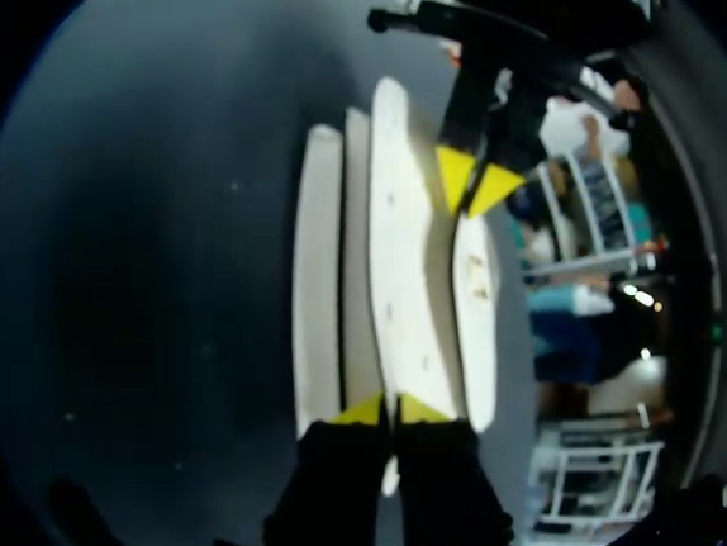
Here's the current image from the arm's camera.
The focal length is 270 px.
depth order point (265, 166) vs point (207, 440) - farther = point (265, 166)
depth of point (464, 77) = 4 in
d(point (207, 440), point (407, 409)) = 3 in
more distant of point (327, 166) / point (583, 426) = point (583, 426)
nearer item, point (407, 409) vs point (570, 158) = point (407, 409)
point (327, 166) → point (464, 77) length = 4 in
distance point (583, 426) to point (265, 166) = 133 in
